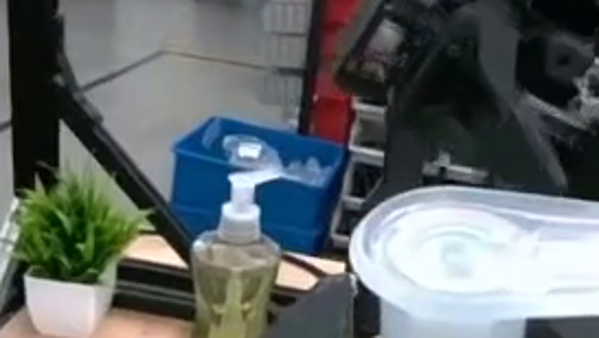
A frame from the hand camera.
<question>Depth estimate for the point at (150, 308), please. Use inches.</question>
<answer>29.6 inches</answer>
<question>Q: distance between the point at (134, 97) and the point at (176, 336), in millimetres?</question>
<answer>3473 millimetres</answer>
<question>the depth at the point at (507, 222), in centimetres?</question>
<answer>7.5 centimetres</answer>
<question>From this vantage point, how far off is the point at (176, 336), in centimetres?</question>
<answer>72.0 centimetres</answer>
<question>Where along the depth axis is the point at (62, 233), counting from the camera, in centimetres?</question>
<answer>65.7 centimetres</answer>
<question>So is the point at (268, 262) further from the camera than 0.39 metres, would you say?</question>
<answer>yes</answer>
